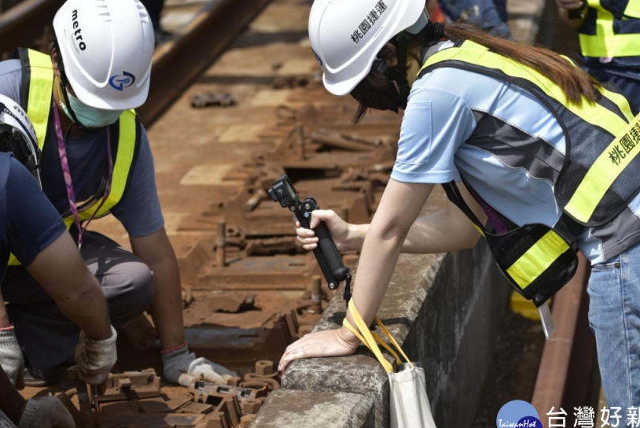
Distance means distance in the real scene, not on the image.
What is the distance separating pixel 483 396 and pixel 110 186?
2509mm

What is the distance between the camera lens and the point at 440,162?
10.2 ft

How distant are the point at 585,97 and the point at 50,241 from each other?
1.74m

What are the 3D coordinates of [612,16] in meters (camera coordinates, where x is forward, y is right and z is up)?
(4.60, 1.28, 0.86)

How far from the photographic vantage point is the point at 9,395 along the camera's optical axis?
378 cm

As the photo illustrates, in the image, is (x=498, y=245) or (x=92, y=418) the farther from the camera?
(x=92, y=418)

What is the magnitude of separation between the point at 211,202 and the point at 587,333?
7.78ft

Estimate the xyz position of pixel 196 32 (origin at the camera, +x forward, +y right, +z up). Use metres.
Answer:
(9.21, -1.09, 1.59)

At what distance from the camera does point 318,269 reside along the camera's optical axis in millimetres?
5401

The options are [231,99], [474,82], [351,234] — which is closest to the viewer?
[474,82]

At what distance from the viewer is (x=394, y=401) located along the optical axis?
337 centimetres

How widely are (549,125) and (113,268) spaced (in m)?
2.09

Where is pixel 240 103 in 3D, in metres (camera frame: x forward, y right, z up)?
(8.77, -0.67, 0.92)

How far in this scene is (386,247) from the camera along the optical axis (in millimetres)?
3288

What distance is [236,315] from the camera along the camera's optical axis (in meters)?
5.09

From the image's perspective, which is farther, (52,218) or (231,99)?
(231,99)

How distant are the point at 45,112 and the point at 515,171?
1.95 metres

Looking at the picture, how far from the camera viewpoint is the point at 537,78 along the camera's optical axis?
10.4 ft

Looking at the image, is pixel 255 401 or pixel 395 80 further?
pixel 255 401

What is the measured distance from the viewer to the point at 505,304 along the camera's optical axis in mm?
6591

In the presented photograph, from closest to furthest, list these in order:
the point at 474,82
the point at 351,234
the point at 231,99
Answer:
the point at 474,82 → the point at 351,234 → the point at 231,99

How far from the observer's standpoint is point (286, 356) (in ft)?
11.7

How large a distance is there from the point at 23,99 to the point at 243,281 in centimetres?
176
